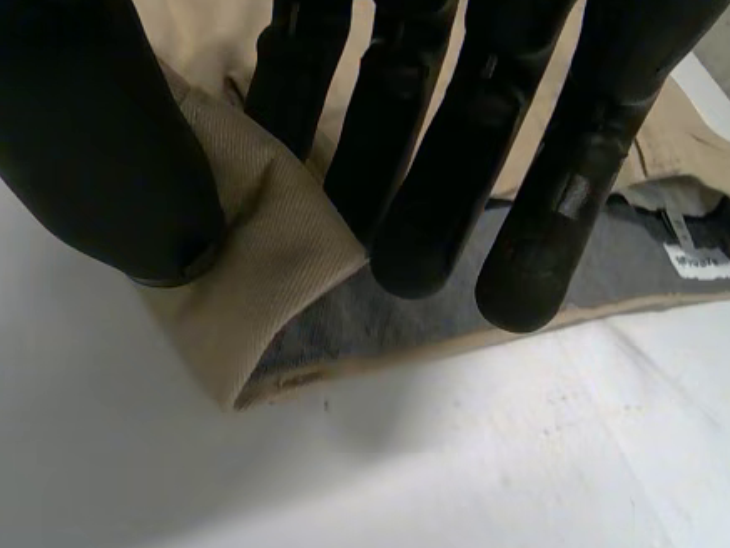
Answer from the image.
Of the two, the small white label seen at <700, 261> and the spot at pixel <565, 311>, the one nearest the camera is the spot at pixel <565, 311>.
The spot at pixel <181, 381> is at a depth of 0.117 meters.
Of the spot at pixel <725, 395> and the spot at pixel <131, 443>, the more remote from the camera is the spot at pixel <725, 395>.
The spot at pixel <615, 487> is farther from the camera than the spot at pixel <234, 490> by 0.072 meters.
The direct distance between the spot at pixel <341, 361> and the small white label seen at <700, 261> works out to 0.231 meters.
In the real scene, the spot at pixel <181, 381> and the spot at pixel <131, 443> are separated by 0.016 meters, point to point.
